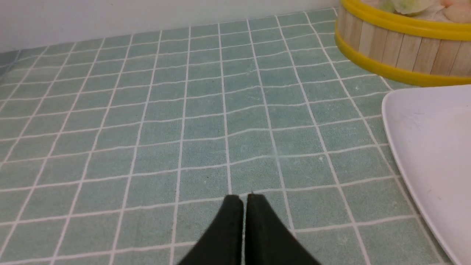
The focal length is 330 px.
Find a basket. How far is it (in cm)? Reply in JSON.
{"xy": [397, 48], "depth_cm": 36.2}
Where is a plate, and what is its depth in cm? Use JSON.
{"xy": [434, 147], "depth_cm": 30.1}
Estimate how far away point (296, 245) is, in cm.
8.2
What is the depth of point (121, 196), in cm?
30.1
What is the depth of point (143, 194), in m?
0.300
